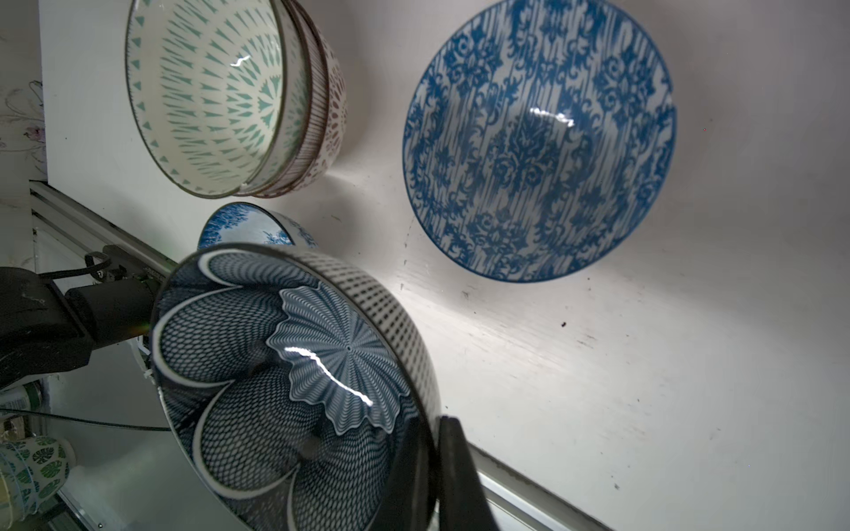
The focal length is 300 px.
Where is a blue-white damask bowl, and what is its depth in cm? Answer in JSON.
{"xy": [541, 126], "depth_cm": 17.1}
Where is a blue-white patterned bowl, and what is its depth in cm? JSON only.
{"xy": [240, 222], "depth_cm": 22.7}
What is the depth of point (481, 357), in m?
0.216
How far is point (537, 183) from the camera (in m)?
0.177
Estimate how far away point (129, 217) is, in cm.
35.9
